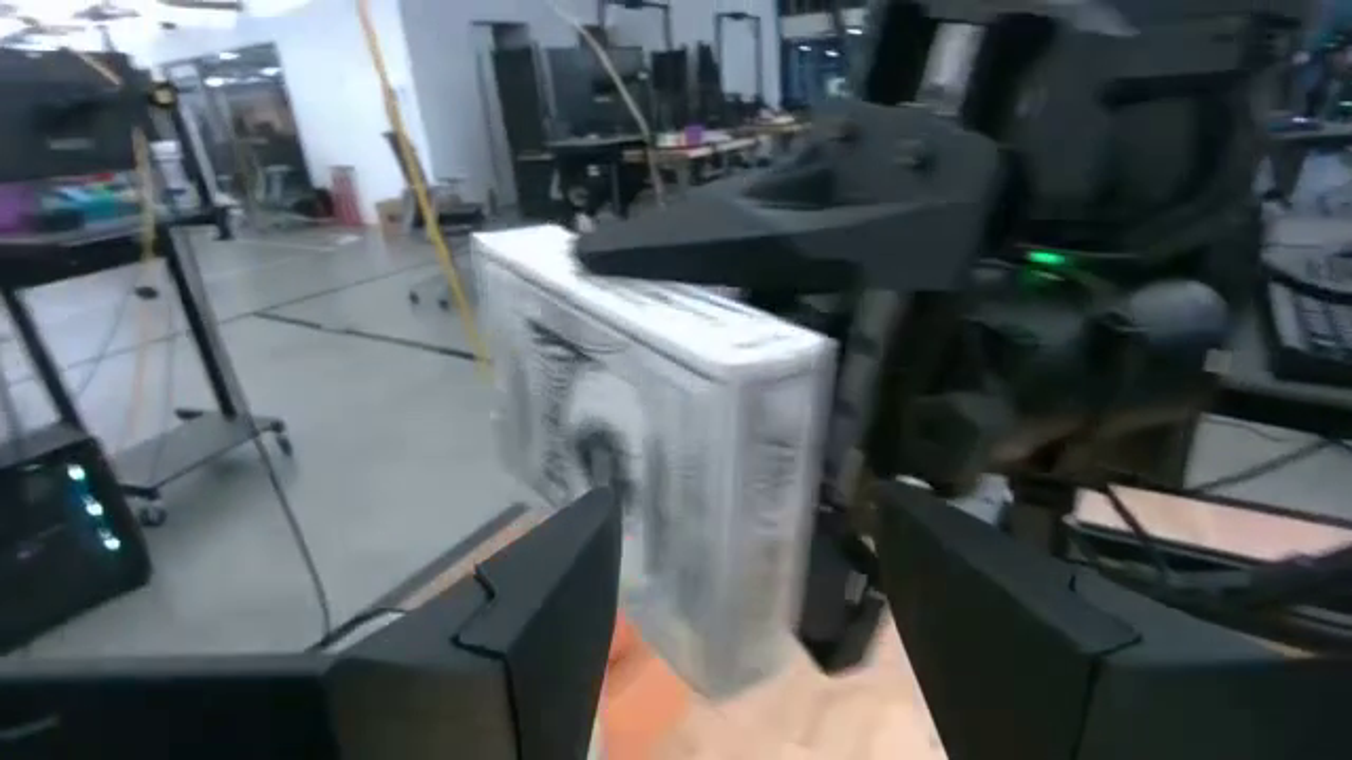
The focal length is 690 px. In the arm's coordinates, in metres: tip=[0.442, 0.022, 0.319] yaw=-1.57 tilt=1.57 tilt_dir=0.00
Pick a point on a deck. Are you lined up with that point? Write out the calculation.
Deck: pixel (677, 465)
Going straight down, the gripper lands at: (744, 506)
Error right in the picture: about -0.010 m
Error up in the picture: about 0.005 m
Picture right, in the arm's axes = (cos(yaw), sin(yaw)) = (cos(-1.57), sin(-1.57)) = (0.001, -1.000)
Picture up, in the arm's axes = (-sin(yaw), cos(yaw)) = (1.000, 0.001)
Move = error right * picture right + error up * picture up = -0.010 * (0.001, -1.000) + 0.005 * (1.000, 0.001) = (0.005, 0.010) m
Target = tip + move = (0.442, 0.022) + (0.005, 0.010) = (0.447, 0.032) m
Distance to move = sqrt(0.005^2 + 0.010^2) = 0.011 m
Lined up (within 0.02 m)? 0.011 < 0.02, so yes
